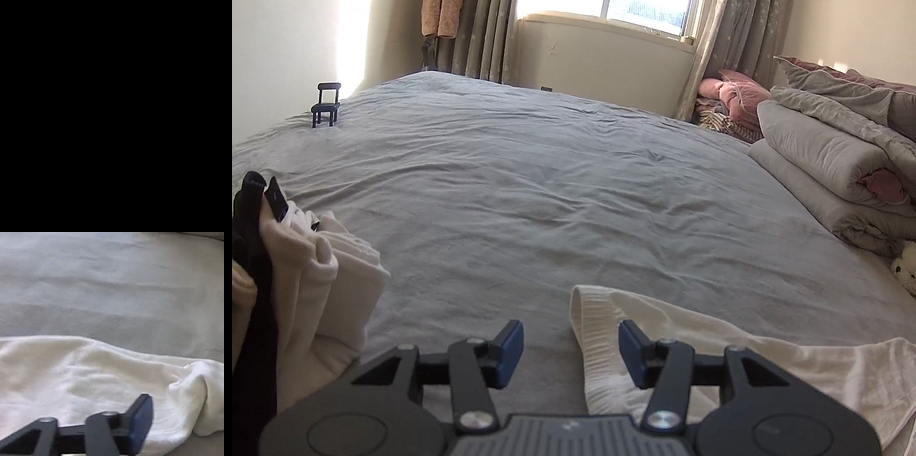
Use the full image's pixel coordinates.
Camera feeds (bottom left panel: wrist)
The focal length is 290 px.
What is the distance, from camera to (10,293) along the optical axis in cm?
29.5

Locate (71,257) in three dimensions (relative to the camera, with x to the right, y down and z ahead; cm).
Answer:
(-5.7, -11.1, 36.6)

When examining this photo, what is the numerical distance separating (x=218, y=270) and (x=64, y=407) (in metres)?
0.297

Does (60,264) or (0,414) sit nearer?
(0,414)

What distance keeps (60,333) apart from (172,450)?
0.139 meters

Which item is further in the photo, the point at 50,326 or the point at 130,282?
the point at 130,282

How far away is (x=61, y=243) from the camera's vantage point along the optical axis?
1.304 feet

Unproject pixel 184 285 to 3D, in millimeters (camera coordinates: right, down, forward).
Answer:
(87, -71, 340)

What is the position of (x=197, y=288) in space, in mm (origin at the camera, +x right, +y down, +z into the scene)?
(102, -67, 337)

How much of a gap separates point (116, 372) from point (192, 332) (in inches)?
3.71

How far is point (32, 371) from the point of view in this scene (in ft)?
0.741

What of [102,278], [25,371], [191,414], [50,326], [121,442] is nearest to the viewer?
[121,442]

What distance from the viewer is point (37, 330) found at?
10.22 inches

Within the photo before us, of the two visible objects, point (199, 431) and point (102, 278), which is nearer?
point (199, 431)

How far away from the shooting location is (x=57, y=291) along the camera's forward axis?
1.003 feet

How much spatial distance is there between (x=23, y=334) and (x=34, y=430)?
17.6 cm

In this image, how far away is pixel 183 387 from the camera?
0.200 m

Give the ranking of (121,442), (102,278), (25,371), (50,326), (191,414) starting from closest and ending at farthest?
1. (121,442)
2. (191,414)
3. (25,371)
4. (50,326)
5. (102,278)

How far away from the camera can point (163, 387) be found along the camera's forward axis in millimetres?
225

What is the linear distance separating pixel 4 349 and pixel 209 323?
0.203 meters

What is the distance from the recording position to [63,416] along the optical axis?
7.79 inches

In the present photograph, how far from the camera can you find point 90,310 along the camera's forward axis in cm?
28.6
